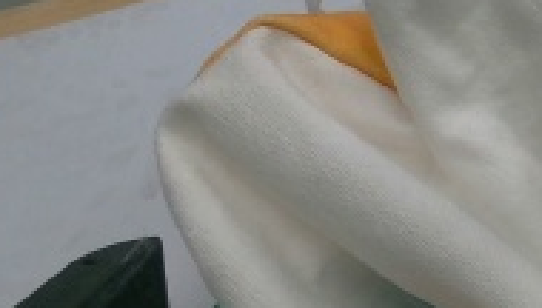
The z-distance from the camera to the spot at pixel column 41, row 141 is 30.7 centimeters.
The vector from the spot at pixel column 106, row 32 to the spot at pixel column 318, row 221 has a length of 27.7 centimeters.
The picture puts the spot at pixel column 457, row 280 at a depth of 11.9 centimeters.
